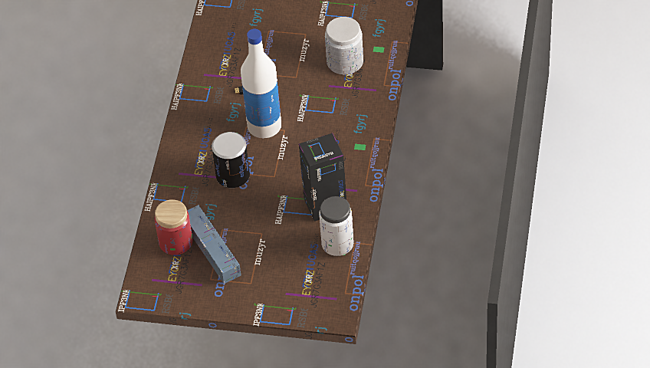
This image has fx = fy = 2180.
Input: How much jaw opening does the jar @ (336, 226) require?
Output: 0.07 m
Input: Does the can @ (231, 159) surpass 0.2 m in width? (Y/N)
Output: N
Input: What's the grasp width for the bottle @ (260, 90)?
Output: 0.08 m
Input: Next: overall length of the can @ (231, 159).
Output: 0.12 m
